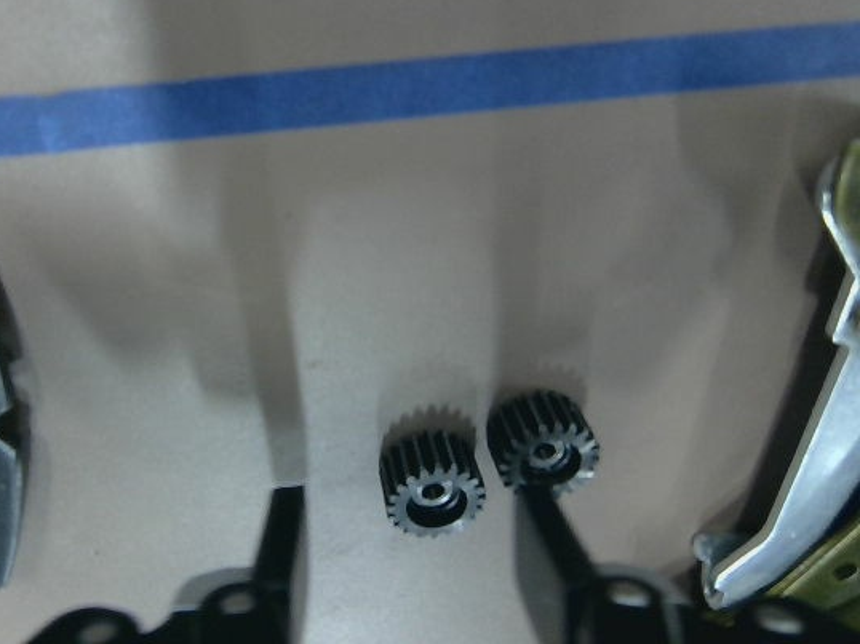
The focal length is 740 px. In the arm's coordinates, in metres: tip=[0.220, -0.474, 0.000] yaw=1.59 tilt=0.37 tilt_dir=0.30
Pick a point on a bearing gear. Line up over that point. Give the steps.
Bearing gear: pixel (432, 480)
Spot straight below the gripper: (410, 529)
Gap right in the image ~ 0.004 m
Gap up in the image ~ 0.015 m
Image right, in the arm's axes = (cos(yaw), sin(yaw)) = (cos(1.59), sin(1.59)) = (-0.019, 1.000)
Image up, in the arm's axes = (-sin(yaw), cos(yaw)) = (-1.000, -0.019)
Move = gap right * image right + gap up * image up = 0.004 * (-0.019, 1.000) + 0.015 * (-1.000, -0.019) = (-0.015, 0.004) m
Target = tip + move = (0.220, -0.474) + (-0.015, 0.004) = (0.205, -0.470) m
Length of the move = sqrt((-0.015)**2 + 0.004**2) = 0.016 m
Lined up to begin with (within 0.02 m)? 0.016 < 0.02, so yes
